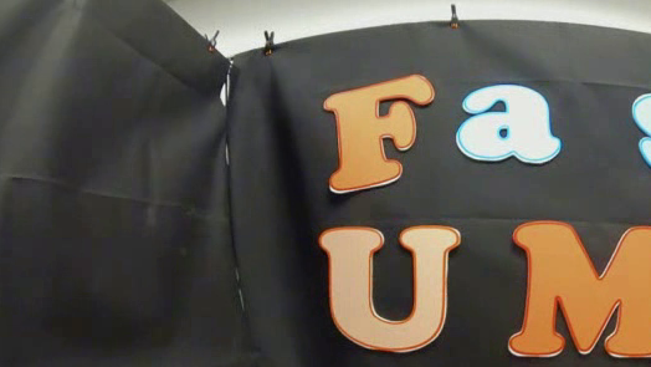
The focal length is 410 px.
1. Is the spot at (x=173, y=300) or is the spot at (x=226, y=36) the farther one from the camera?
The spot at (x=226, y=36)
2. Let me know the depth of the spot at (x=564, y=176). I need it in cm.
75.9 centimetres
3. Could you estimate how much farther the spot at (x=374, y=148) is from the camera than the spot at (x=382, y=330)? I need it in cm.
13.0 centimetres
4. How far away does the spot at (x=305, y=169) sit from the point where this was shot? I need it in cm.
102.7 centimetres
